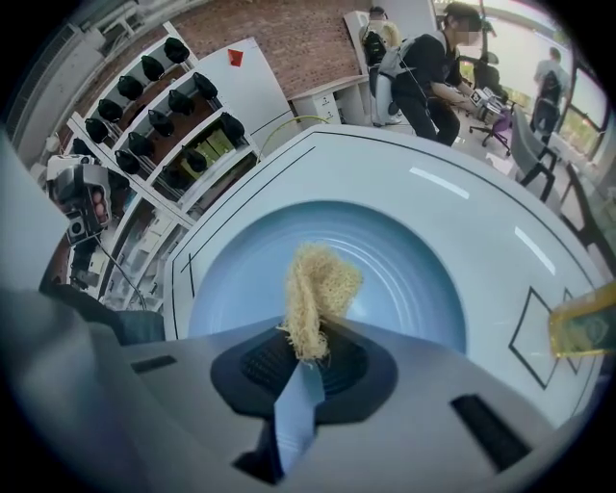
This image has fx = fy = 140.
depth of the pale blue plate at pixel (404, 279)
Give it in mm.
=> 98 millimeters
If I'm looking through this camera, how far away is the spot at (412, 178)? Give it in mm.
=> 155 millimeters
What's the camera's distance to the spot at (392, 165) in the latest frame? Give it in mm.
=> 177 millimeters
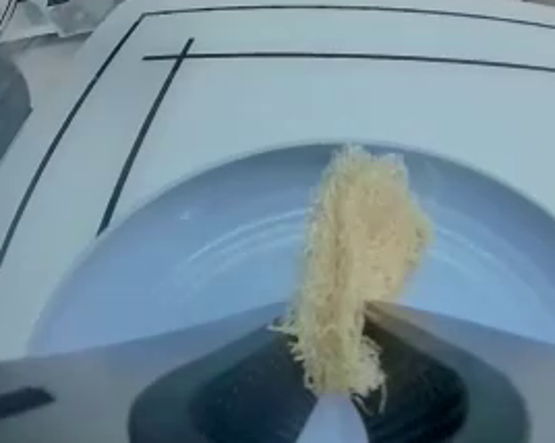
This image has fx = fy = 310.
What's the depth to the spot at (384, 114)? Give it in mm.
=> 183 millimeters
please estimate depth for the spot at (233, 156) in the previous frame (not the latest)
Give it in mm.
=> 1200 millimeters
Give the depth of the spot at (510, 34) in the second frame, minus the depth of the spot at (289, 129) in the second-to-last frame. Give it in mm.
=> -1115 millimeters
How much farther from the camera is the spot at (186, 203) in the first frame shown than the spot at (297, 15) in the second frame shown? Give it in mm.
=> 924 millimeters
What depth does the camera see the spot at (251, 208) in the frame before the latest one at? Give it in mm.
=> 251 millimeters
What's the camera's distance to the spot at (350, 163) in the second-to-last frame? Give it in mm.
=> 210 millimeters
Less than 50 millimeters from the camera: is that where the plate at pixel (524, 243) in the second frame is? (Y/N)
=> N
